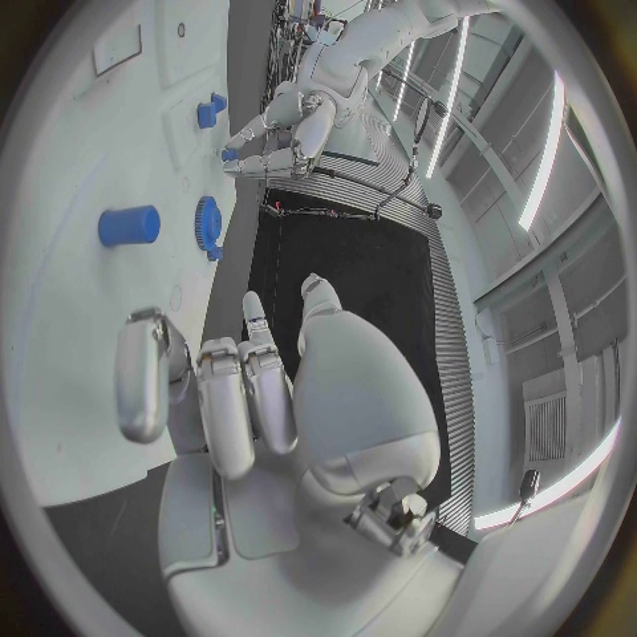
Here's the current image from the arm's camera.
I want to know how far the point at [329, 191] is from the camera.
~110.9 centimeters

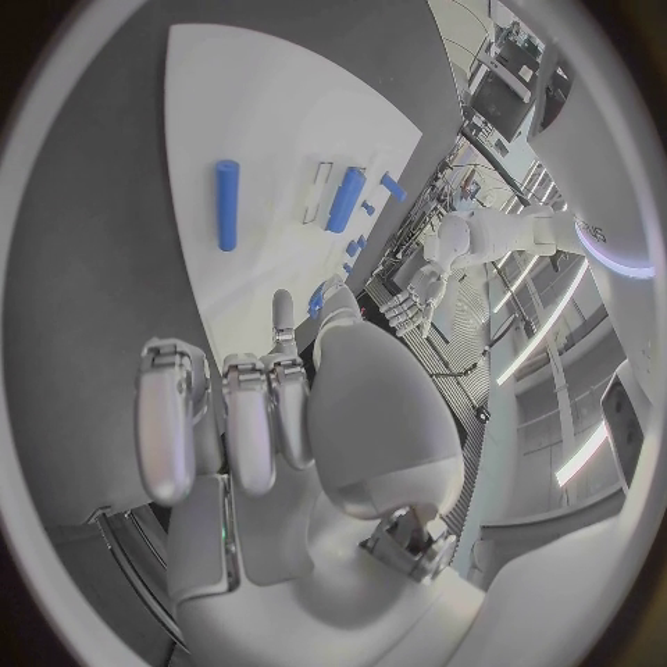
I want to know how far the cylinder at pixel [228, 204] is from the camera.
~9.5 centimeters

